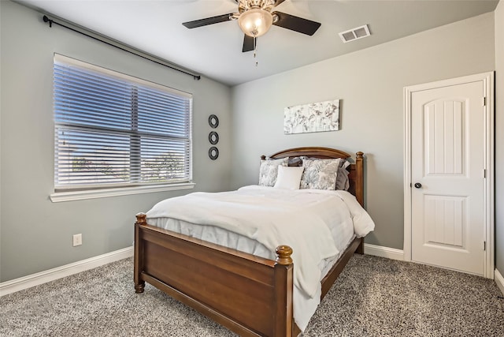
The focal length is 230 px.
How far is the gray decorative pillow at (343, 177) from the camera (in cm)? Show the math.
Edges: (343, 167), (342, 190)
Actual size: about 28.5 cm
Size in the image = sqrt((343 - 342)^2 + (190 - 167)^2) = 23 px
Depth = focal length * actual size / size in the image = 230 * 28.5 / 23 = 285.0 cm
